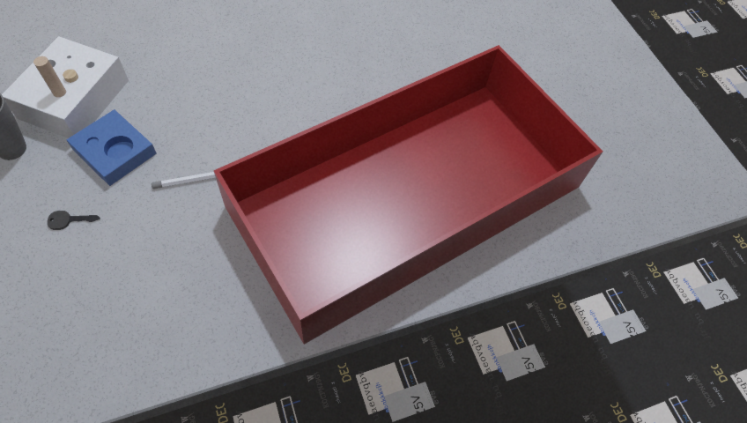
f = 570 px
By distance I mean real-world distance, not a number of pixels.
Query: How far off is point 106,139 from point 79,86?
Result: 69 millimeters
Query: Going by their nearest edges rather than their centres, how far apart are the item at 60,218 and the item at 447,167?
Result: 128 millimeters
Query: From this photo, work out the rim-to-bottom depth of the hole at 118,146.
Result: 11 millimeters
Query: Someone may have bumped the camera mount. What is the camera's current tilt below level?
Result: 59°
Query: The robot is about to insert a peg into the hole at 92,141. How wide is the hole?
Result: 13 millimeters
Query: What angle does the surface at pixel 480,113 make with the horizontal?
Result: 0°
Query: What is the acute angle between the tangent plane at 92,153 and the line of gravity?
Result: 90°
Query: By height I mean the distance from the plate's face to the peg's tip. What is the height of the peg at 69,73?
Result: 6 millimeters
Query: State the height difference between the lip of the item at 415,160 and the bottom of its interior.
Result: 65 millimeters
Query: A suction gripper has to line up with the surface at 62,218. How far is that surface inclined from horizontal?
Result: 0°
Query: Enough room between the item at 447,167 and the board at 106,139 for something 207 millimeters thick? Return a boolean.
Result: False
